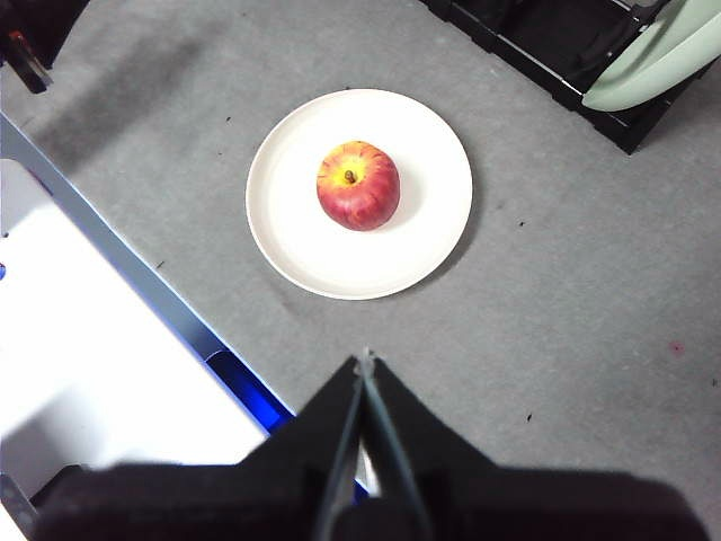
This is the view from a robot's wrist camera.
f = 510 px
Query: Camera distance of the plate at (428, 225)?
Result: 44.8cm
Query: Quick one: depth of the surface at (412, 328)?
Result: 43.5cm
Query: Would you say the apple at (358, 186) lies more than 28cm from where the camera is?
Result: Yes
